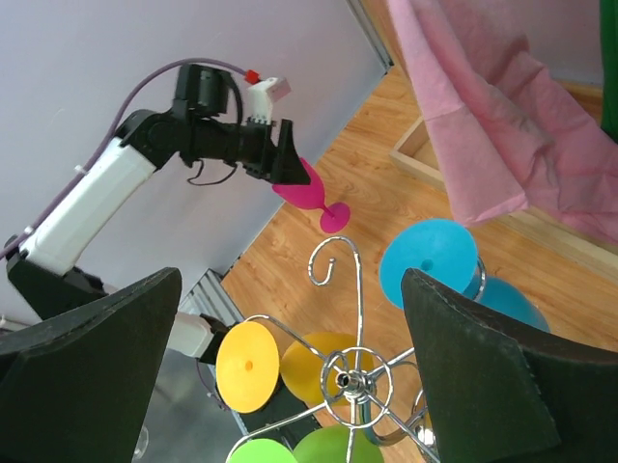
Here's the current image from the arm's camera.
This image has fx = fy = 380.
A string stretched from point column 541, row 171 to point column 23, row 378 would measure 52 centimetres.
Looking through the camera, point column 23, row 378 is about 7 centimetres away.
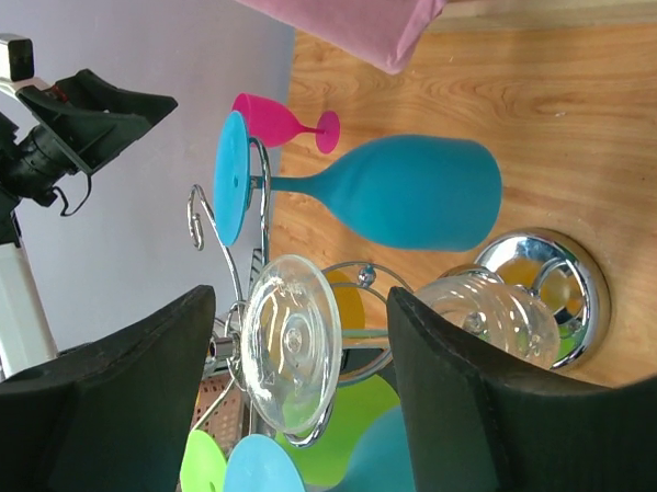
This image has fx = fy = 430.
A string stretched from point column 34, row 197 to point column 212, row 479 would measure 39 centimetres.
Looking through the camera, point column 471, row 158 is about 27 centimetres away.
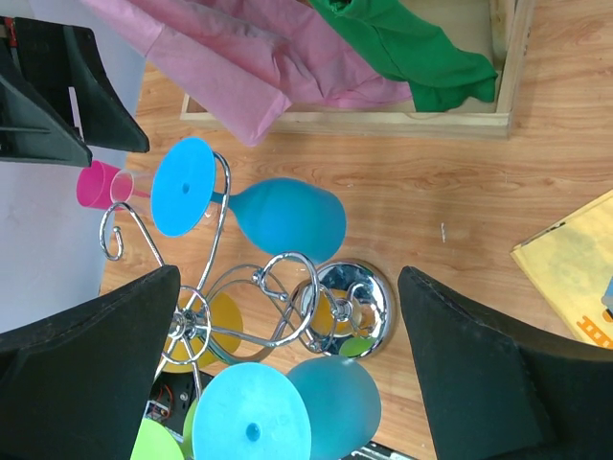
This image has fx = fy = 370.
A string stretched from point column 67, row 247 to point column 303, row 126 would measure 63 centimetres.
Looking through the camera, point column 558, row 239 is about 42 centimetres away.
